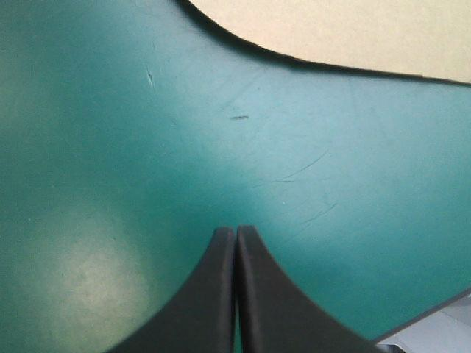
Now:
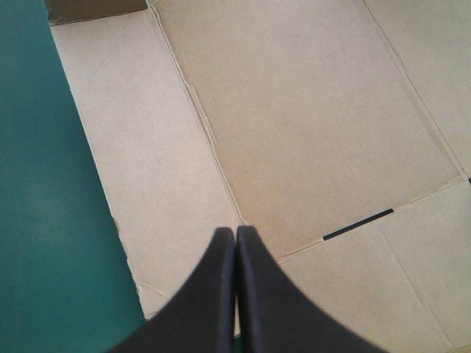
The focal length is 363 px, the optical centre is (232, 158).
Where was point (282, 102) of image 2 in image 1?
out of view
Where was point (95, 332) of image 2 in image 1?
out of view
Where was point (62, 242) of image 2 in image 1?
out of view
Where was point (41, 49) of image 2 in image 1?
out of view
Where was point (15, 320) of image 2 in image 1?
out of view
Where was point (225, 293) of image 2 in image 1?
on the gripper
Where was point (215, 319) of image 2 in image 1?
on the gripper
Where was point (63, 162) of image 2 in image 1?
out of view
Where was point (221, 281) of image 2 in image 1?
on the gripper
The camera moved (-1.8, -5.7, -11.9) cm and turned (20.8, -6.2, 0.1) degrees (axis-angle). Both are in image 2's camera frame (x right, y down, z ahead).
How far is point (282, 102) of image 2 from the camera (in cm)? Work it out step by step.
In image 1: out of view, so can't triangulate
Depth ≈ 36.7 cm
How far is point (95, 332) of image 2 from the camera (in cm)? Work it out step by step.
In image 1: out of view, so can't triangulate
Depth ≈ 30.1 cm
